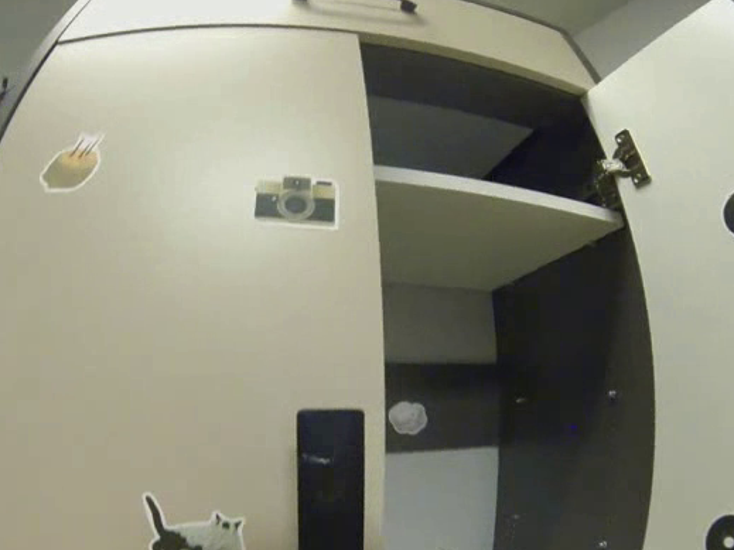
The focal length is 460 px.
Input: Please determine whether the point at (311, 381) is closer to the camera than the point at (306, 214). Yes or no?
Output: Yes
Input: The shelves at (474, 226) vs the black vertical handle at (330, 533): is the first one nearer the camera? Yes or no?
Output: No
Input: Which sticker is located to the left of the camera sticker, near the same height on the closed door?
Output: A sticker resembling a yellowish-brown cake with candles is to the left of the camera sticker.
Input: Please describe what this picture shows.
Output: The picture shows a pale cabinet decorated with stickers, with its left door closed and its right door open to reveal a shelf and a dark interior.
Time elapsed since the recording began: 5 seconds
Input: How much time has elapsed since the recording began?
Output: 5 seconds
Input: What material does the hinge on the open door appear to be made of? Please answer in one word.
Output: Metal
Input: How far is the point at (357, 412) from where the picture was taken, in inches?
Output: 7.2 in
